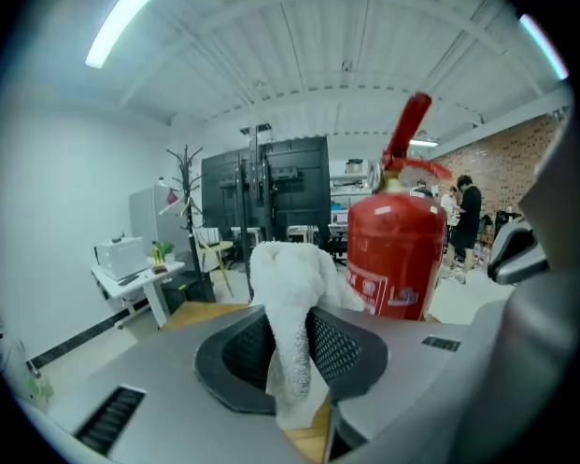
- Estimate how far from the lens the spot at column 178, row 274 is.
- It's 138.1 centimeters away.
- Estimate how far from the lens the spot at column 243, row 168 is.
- It's 102.2 centimeters away.
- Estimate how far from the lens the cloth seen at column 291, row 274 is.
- It's 9.0 centimeters away.
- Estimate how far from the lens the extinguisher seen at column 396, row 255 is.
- It's 11.9 centimeters away.
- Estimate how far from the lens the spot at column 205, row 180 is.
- It's 116.0 centimeters away.
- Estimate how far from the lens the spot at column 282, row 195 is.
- It's 106.0 centimeters away.
